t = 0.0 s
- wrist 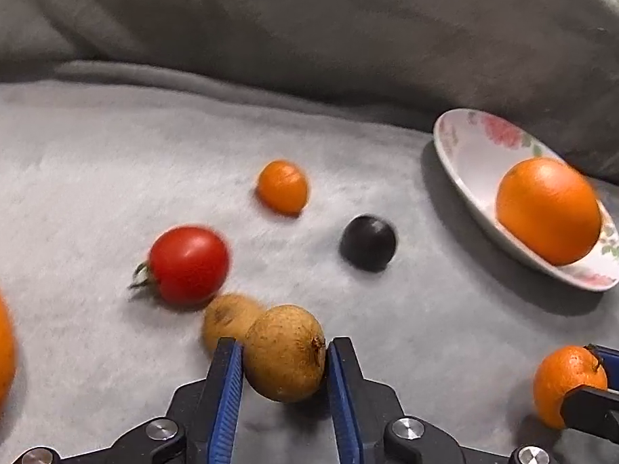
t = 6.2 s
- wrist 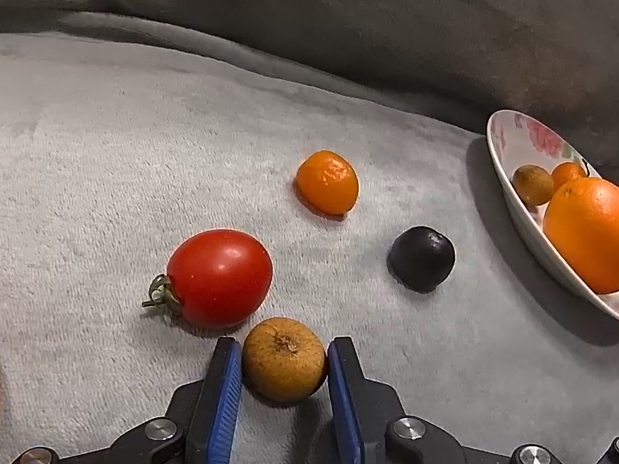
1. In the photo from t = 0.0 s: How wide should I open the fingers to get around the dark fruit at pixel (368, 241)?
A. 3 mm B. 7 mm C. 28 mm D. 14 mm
C
